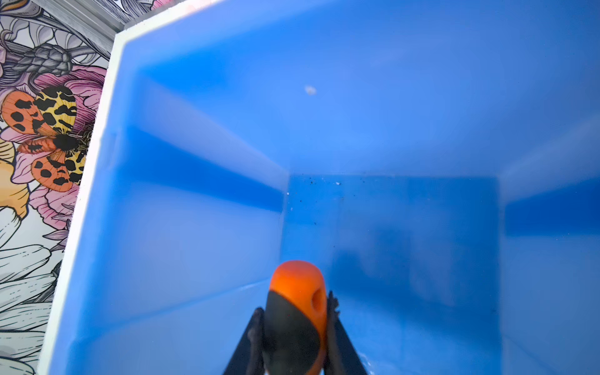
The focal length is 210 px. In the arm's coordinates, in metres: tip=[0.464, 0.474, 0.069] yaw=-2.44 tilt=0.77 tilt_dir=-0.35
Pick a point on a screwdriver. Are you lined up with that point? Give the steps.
Screwdriver: at (297, 302)
Spot straight below the gripper: (292, 315)
Offset right in the image ≈ 0.013 m
Offset up in the image ≈ 0.012 m
Image right, in the arm's axes = (cos(yaw), sin(yaw)) = (cos(-2.44), sin(-2.44)) = (-0.764, -0.645)
Image up, in the arm's axes = (-sin(yaw), cos(yaw)) = (0.645, -0.764)
Move = offset right × image right + offset up × image up = 0.013 × (-0.764, -0.645) + 0.012 × (0.645, -0.764) = (-0.002, -0.018) m
New position = tip + move = (0.464, 0.474) + (-0.002, -0.018) = (0.462, 0.456) m
Distance to move = √((-0.002)² + (-0.018)²) = 0.018 m
Lined up (within 0.02 m)? 0.018 < 0.02, so yes
